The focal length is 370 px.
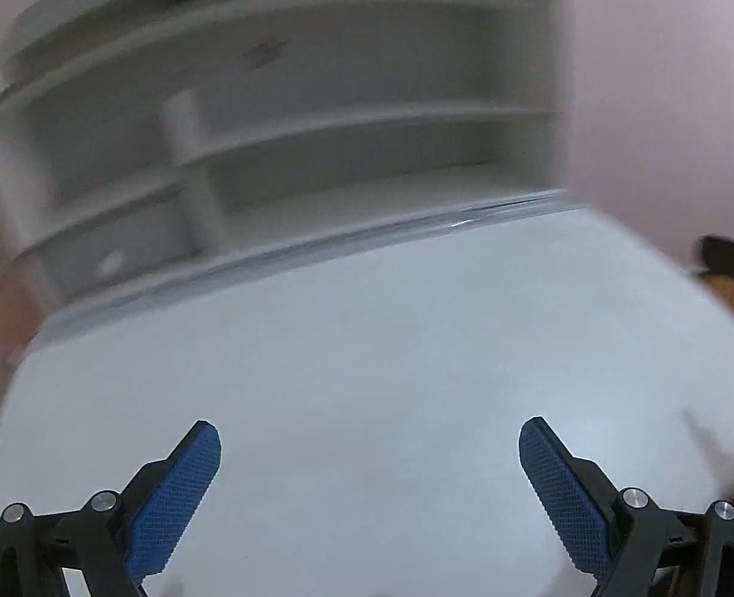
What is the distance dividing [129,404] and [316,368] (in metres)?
0.159

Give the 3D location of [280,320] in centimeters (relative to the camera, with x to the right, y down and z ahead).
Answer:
(-7.4, 1.8, 31.1)

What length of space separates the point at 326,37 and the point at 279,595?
585 millimetres

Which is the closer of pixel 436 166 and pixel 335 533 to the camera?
pixel 335 533

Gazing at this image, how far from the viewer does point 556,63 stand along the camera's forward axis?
0.382 m

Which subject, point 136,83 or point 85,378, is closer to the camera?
point 85,378

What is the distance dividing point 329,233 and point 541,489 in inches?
14.47

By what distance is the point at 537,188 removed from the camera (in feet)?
1.653

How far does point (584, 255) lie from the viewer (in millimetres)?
355

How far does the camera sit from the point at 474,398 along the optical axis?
230 millimetres

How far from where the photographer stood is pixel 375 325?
29.6cm

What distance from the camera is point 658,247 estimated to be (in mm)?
983

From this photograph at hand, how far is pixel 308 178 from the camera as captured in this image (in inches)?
21.04

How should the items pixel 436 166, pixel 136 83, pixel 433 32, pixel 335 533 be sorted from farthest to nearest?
1. pixel 436 166
2. pixel 433 32
3. pixel 136 83
4. pixel 335 533

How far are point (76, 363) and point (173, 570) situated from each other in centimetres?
25.0

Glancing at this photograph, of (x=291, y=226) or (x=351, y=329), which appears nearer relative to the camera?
(x=351, y=329)

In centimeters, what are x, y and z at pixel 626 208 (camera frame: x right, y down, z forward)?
(72.3, -26.2, 83.2)

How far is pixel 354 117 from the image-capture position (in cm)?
39.0

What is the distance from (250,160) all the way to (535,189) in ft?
1.376

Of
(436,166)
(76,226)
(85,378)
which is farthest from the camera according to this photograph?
(436,166)

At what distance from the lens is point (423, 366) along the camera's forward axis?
0.258 meters

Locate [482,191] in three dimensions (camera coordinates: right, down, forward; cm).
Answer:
(16.5, -15.5, 49.7)

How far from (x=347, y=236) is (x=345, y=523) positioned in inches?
12.22
